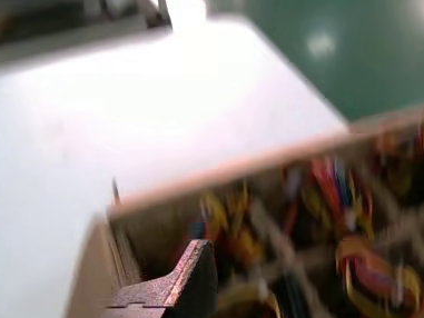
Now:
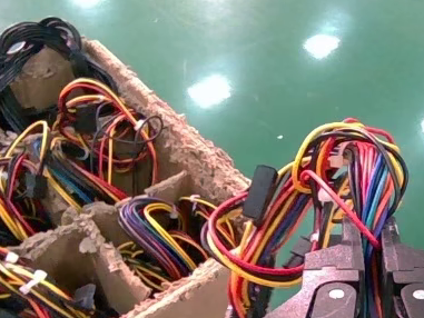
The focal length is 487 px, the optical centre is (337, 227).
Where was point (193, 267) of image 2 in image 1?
out of view
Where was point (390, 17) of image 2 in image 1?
out of view
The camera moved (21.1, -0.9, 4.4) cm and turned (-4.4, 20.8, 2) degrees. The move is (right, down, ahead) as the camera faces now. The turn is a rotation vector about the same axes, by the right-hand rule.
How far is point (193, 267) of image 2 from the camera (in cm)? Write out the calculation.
Same point in image 1: out of view, so can't triangulate
Depth by eye ≈ 34.8 cm
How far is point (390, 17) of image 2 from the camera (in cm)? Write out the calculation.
Same point in image 1: out of view, so can't triangulate
Depth by eye ≈ 249.1 cm
